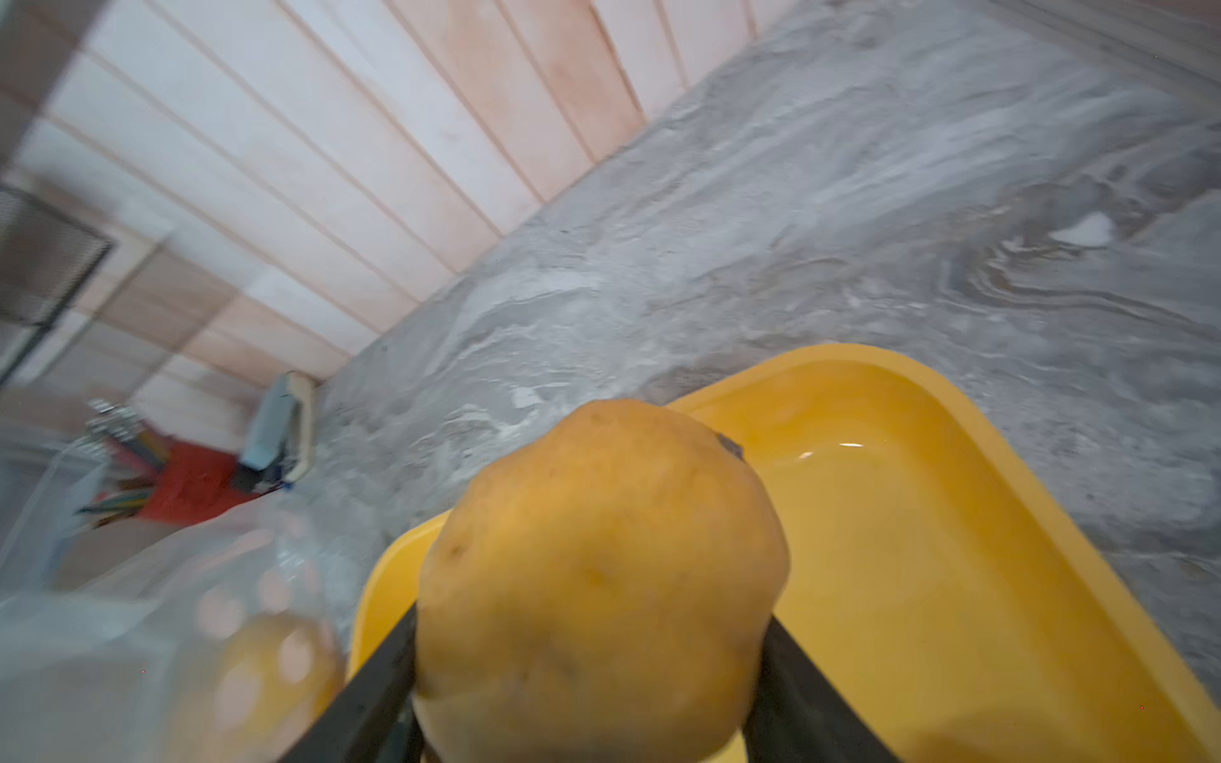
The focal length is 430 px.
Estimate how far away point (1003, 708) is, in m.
0.162
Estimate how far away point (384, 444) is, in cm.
47.3
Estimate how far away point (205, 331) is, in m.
0.528
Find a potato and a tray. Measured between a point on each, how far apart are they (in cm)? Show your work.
Potato: at (596, 573), depth ≈ 6.8 cm
Tray: at (926, 529), depth ≈ 19.3 cm
Offset in the image plane ≈ 15.8 cm
Depth offset = 19.3 − 6.8 = 12.5 cm
Total distance = √(offset in the image plane² + depth offset²) = √(15.8² + 12.5²) = 20.1 cm
